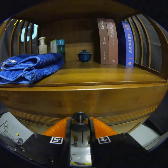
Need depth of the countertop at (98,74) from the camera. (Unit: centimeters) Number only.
16.2
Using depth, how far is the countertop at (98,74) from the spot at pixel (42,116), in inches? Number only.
6.4
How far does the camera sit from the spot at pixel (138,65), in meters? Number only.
0.273
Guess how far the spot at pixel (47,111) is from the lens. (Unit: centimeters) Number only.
13.1
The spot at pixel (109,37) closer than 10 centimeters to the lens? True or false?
False.
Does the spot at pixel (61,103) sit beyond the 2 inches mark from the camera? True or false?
True.
